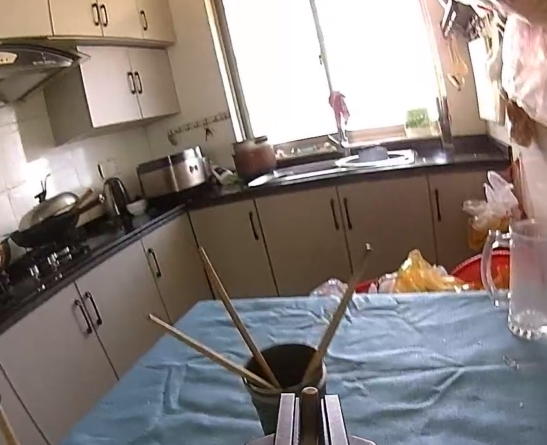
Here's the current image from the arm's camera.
(1) depth of pixel 500,2
I need it in cm. Round it.
Solution: Approximately 49cm.
(2) distance camera pixel 480,65
I need it in cm. Round it.
Solution: Estimated at 147cm.
(3) depth from camera for pixel 20,147
I need it in cm. Round it.
Solution: Somewhere near 161cm.
(4) Is the gap between the camera and pixel 106,340 smaller than 200cm?
Solution: Yes
(5) Need depth of pixel 75,101 from the camera. I need it in cm. Round it.
Solution: Pixel 75,101 sits about 169cm away.
(6) Which of pixel 349,378 or pixel 438,202 is the shorter distance from the camera?
Solution: Pixel 349,378 is closer to the camera.
(7) what is distance between pixel 500,2 and pixel 20,147
I need it in cm. Round it.
Solution: About 191cm.
